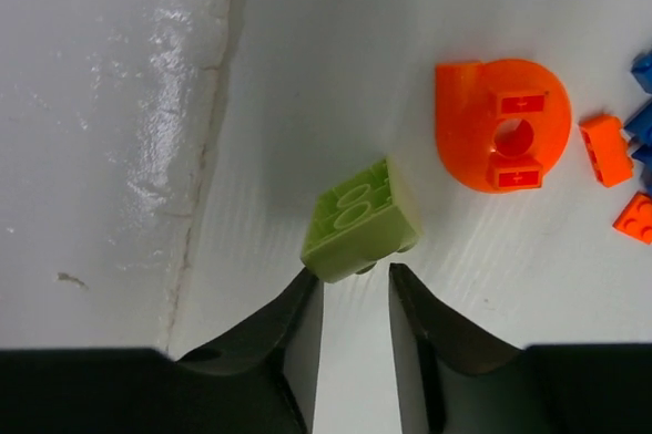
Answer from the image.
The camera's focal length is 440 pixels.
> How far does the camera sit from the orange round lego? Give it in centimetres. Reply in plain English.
Depth: 13.3 cm.
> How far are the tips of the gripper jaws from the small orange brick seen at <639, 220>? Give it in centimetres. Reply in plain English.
Approximately 11.0 cm.
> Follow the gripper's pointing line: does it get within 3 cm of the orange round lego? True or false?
False.
